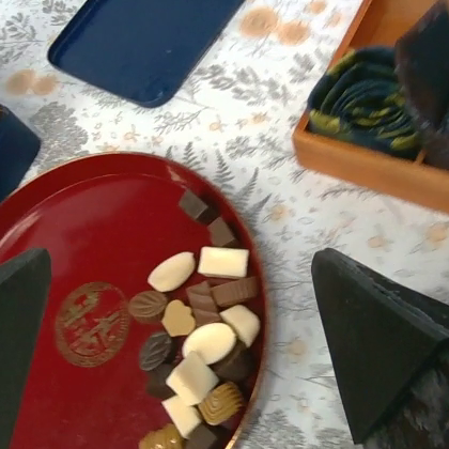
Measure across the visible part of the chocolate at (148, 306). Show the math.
Actual size ≈ 3.0 cm
Opposite edges: (128, 306), (165, 306)
Apparent size = 165 − 128 = 37 px
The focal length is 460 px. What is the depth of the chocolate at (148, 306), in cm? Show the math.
Distance = focal length × actual size / apparent size = 460 × 3.0 / 37 = 37.3 cm
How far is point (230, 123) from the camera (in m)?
0.431
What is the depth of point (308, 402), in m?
0.313
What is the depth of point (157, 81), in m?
0.478
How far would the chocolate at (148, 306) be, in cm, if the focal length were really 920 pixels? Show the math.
Distance = focal length × actual size / apparent size = 920 × 3.0 / 37 = 74.6 cm
